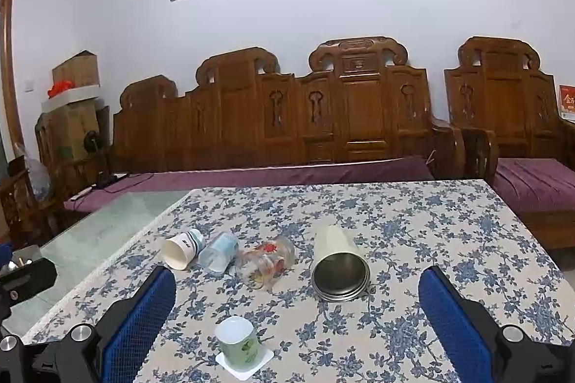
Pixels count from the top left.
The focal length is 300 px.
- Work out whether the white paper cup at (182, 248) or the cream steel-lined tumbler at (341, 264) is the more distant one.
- The white paper cup
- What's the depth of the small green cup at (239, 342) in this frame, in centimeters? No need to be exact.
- 32cm
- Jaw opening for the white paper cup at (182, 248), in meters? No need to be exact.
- 0.07m
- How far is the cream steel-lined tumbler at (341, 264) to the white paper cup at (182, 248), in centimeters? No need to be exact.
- 31cm
